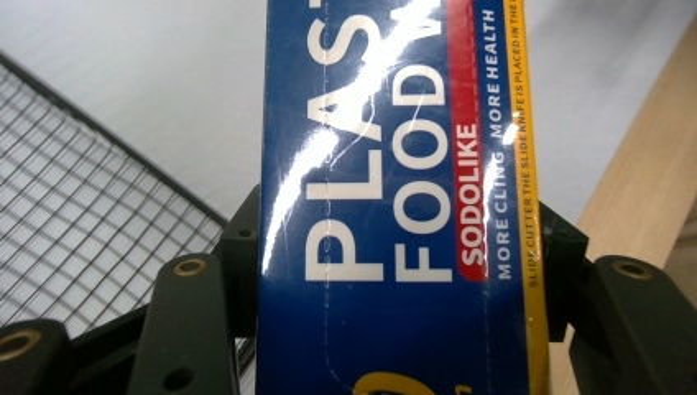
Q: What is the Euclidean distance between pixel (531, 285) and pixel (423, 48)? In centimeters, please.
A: Roughly 5.5 cm in a straight line.
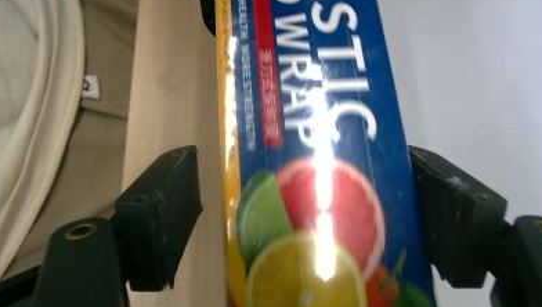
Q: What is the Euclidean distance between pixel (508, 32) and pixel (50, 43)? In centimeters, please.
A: Roughly 31.6 cm in a straight line.
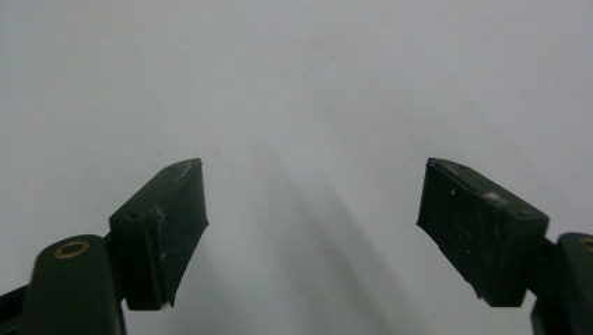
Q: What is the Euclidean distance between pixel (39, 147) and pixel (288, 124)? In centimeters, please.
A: Roughly 12.4 cm in a straight line.
